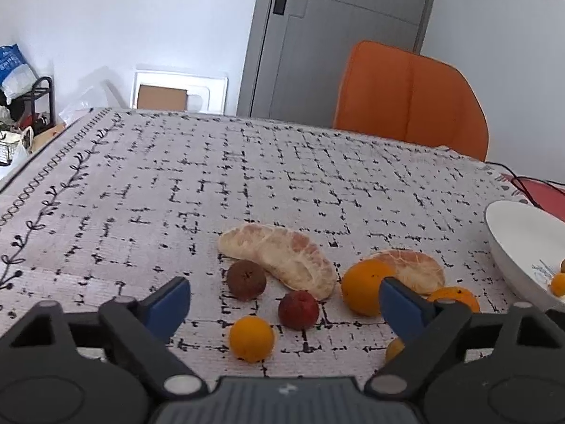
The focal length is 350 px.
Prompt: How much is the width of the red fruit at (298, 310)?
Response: I'd put it at 1.0 inches.

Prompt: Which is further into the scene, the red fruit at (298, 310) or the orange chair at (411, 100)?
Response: That would be the orange chair.

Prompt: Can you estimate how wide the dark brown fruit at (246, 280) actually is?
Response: I'd estimate 1.0 inches.

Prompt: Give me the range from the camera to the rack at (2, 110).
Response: Around 51.1 inches.

